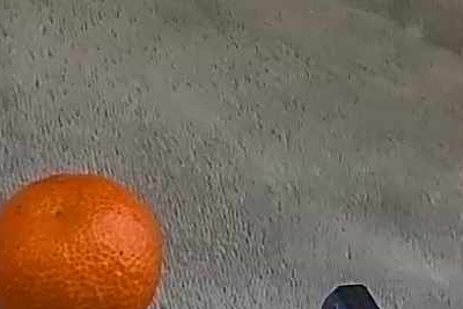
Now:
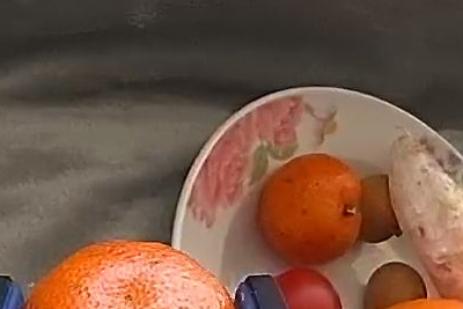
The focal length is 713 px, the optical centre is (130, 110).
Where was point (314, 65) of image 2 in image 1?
out of view
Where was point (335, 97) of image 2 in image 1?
out of view
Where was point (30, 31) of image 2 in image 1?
out of view
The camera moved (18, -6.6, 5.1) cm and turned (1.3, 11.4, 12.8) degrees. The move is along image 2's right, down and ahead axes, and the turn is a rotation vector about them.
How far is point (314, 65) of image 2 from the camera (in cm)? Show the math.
In image 1: out of view, so can't triangulate
Depth by eye ≈ 31.3 cm
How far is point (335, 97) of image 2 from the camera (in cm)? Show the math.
In image 1: out of view, so can't triangulate
Depth by eye ≈ 28.5 cm
